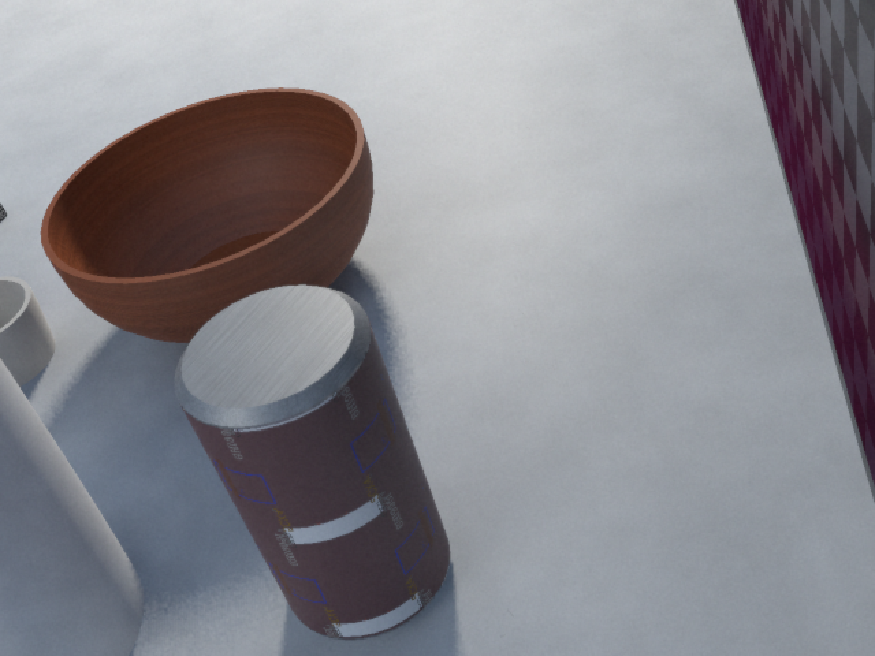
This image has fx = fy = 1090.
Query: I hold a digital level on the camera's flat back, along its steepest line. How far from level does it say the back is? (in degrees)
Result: about 51°
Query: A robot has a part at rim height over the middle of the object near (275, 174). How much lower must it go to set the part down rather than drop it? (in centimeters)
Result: about 6.9cm
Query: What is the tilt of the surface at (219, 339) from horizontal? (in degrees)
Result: about 0°
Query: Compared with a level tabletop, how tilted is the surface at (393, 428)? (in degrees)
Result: about 90°
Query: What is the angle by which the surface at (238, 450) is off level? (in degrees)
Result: about 90°
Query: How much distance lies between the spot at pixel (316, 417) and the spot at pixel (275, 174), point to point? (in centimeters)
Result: about 32.4cm
